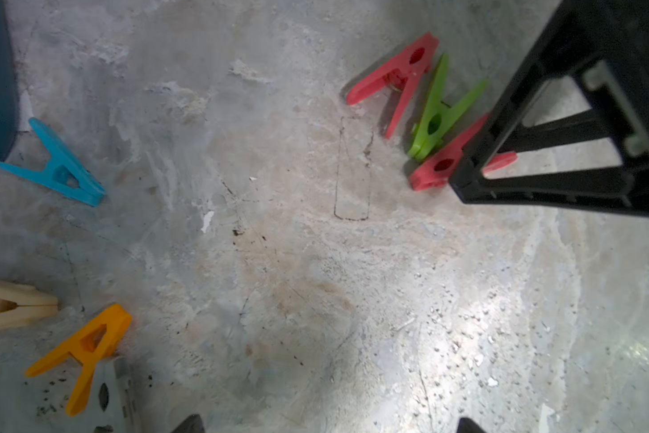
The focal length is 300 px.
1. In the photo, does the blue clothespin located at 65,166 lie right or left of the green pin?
left
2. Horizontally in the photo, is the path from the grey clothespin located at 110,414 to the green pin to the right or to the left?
right
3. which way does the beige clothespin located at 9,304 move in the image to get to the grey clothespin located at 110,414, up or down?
down
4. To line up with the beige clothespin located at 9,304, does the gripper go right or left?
left
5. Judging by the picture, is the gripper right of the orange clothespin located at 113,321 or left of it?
right
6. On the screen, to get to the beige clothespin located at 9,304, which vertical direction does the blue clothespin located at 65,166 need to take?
down
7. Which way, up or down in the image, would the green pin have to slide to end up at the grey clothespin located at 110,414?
down
